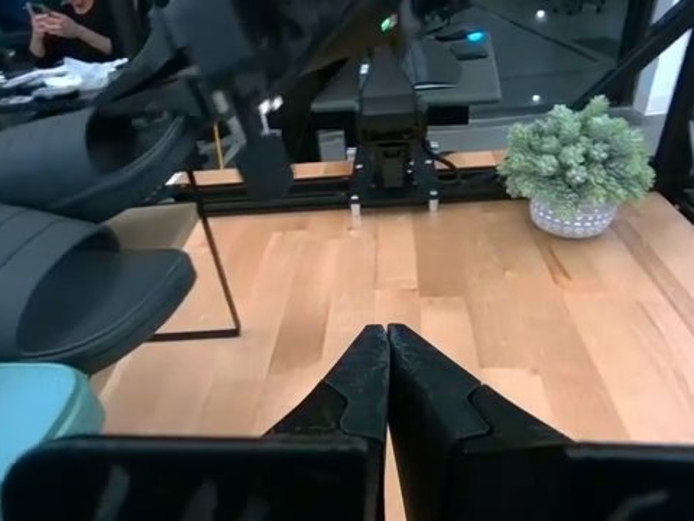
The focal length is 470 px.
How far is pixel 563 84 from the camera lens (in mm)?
3209

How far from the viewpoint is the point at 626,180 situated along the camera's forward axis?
1.580 feet

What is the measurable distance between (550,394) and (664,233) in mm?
301

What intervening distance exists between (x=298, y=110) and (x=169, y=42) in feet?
2.171

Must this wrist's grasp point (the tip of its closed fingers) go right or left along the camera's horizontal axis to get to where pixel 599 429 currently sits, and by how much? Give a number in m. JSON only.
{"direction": "right", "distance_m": 0.176}

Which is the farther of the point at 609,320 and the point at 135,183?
the point at 609,320

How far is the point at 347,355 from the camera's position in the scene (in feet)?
0.281

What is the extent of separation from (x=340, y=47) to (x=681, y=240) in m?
0.456

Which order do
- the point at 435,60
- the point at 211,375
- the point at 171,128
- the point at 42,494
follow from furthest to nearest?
the point at 435,60 → the point at 211,375 → the point at 171,128 → the point at 42,494

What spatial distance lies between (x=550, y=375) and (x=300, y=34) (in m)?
0.321

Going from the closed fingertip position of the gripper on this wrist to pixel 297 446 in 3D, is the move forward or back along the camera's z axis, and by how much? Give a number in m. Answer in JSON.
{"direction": "back", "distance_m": 0.074}

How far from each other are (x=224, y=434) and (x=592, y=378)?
0.985 ft

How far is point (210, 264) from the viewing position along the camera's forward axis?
58.0 centimetres

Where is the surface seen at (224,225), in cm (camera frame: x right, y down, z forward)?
(-17.3, -5.0, 66.3)

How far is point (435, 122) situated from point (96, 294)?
2.443 ft

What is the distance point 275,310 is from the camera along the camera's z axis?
49.4cm

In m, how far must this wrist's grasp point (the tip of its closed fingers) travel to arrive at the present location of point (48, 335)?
0.185

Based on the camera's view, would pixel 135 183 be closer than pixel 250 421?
Yes

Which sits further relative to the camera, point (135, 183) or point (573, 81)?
point (573, 81)

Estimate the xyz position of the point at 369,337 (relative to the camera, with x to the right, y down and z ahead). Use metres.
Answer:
(0.005, 0.016, 0.096)

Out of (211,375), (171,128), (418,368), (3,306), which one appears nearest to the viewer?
(418,368)

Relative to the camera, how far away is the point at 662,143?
594mm

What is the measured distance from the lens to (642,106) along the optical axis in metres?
2.521

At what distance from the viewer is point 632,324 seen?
1.395 feet

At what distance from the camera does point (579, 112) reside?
1.661 ft

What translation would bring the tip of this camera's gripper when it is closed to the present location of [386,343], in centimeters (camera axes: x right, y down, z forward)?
(-0.2, -0.4, -1.8)

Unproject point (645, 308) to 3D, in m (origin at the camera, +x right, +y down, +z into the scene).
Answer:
(0.283, 0.046, 0.442)
